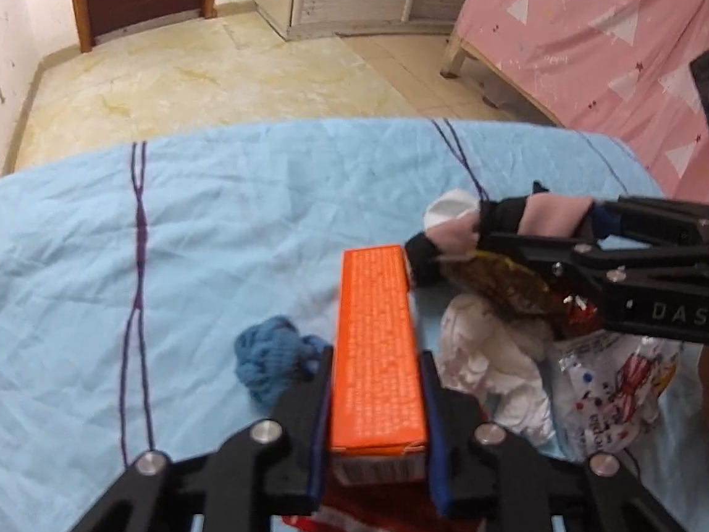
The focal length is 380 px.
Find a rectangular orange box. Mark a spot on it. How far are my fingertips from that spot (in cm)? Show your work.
Where the fingertips would meet: at (376, 373), depth ≈ 13.1 cm
Rectangular orange box: at (378, 411), depth ≈ 9.0 cm
Forward = object depth - fingertip depth = 9.0 - 13.1 = -4.1 cm
Right of the fingertips ≈ 0.1 cm
Down from the fingertips ≈ -0.1 cm
Distance = √(forward² + right² + down²) = √((-4.1)² + 0.1² + (-0.1)²) = 4.1 cm
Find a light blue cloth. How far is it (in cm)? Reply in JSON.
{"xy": [255, 212], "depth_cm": 18.5}
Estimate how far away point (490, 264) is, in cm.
15.1
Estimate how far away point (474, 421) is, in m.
0.085
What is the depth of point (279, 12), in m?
1.691
